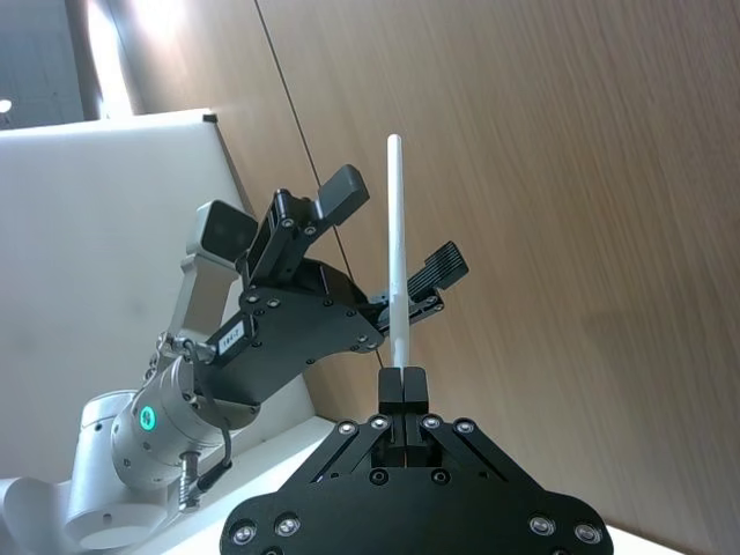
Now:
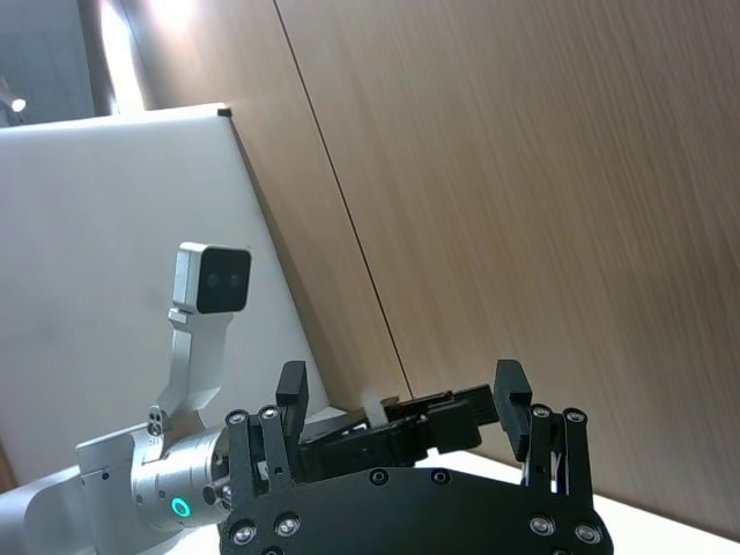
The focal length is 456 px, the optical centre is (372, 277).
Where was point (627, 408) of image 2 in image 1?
[608, 427]
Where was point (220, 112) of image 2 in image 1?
[205, 118]
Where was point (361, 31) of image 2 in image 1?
[343, 40]
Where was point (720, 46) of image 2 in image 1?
[696, 65]
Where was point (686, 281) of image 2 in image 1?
[665, 300]
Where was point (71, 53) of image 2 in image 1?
[59, 55]
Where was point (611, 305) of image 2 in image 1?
[591, 323]
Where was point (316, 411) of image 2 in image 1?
[301, 420]
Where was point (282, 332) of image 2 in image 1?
hidden
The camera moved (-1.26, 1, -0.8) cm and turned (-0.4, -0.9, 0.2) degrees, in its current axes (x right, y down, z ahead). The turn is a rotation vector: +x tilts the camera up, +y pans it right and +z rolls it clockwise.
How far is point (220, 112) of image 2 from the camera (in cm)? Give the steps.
Match in image 1: (205, 118)
Lens distortion: small
With the camera's turn undone = (205, 118) rotated by (0.4, 0.9, -0.2) degrees = (212, 116)
Parallax in x = 212 - 220 = -8 px, too small to triangulate
Estimated depth ≈ 91.1 cm
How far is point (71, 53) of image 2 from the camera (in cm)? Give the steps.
Match in image 1: (59, 55)
Lens distortion: small
With the camera's turn undone = (59, 55) rotated by (0.4, 0.9, -0.2) degrees = (68, 55)
Parallax in x = 68 - 71 = -3 px, too small to triangulate
Estimated depth ≈ 308.8 cm
